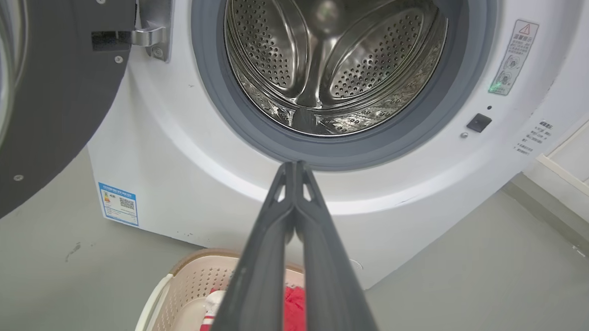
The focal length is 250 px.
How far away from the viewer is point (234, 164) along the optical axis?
40.1 cm

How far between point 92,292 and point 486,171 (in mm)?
668

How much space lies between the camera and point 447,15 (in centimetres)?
28.0

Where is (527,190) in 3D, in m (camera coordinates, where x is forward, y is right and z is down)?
(1.314, 1.281, 0.138)

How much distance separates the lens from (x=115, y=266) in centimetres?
48.4

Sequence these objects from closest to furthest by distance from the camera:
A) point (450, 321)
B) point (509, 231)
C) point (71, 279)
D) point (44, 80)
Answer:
point (44, 80)
point (71, 279)
point (450, 321)
point (509, 231)

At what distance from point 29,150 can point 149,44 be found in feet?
0.51

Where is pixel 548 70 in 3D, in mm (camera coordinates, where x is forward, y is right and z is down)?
(251, 278, -104)

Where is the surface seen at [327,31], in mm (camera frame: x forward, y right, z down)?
(597, 80, -330)

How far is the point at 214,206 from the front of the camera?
17.44 inches

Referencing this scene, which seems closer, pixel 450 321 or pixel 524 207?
pixel 450 321

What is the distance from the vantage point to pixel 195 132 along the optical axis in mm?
368

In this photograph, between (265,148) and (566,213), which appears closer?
(265,148)

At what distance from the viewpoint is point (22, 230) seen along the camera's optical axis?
1.545 ft

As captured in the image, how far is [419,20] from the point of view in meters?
0.57

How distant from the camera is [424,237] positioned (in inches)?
17.45

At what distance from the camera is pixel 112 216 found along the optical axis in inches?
19.66

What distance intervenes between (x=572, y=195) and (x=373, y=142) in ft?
5.89

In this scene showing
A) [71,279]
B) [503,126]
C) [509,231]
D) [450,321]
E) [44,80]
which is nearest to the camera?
[44,80]

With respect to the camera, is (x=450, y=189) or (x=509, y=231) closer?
(x=450, y=189)

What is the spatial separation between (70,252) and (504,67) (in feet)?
2.46

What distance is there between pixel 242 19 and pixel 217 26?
39.4cm

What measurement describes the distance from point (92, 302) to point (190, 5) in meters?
0.51
